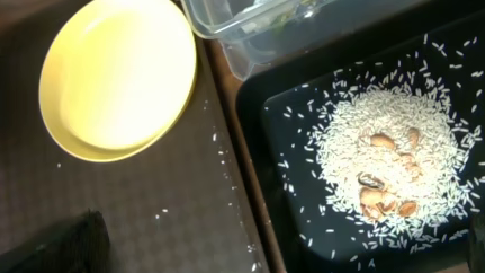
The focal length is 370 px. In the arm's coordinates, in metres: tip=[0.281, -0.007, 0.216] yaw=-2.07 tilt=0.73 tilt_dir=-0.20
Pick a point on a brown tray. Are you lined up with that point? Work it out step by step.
Brown tray: pixel (189, 269)
Where the gripper would land if lowered vertically: (351, 221)
Error right in the image ~ -0.144 m
Error up in the image ~ -0.043 m
Image right, in the arm's axes = (cos(yaw), sin(yaw)) = (cos(-2.07), sin(-2.07)) = (-0.479, -0.878)
Image up, in the arm's axes = (-sin(yaw), cos(yaw)) = (0.878, -0.479)
Move = error right * image right + error up * image up = -0.144 * (-0.479, -0.878) + (-0.043) * (0.878, -0.479) = (0.031, 0.147) m
Target = tip + move = (0.281, -0.007) + (0.031, 0.147) = (0.312, 0.140) m
Length of the move = sqrt(0.031**2 + 0.147**2) = 0.150 m
Lined up (within 0.02 m)? 0.150 >= 0.02, so no
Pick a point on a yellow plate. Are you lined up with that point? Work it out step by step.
Yellow plate: pixel (119, 65)
Where the gripper would land if lowered vertically: (351, 221)
Error right in the image ~ -0.237 m
Error up in the image ~ 0.155 m
Image right, in the arm's axes = (cos(yaw), sin(yaw)) = (cos(-2.07), sin(-2.07)) = (-0.479, -0.878)
Image up, in the arm's axes = (-sin(yaw), cos(yaw)) = (0.878, -0.479)
Move = error right * image right + error up * image up = -0.237 * (-0.479, -0.878) + 0.155 * (0.878, -0.479) = (0.250, 0.134) m
Target = tip + move = (0.281, -0.007) + (0.250, 0.134) = (0.531, 0.127) m
Length of the move = sqrt(0.250**2 + 0.134**2) = 0.284 m
Lined up (within 0.02 m)? 0.284 >= 0.02, so no
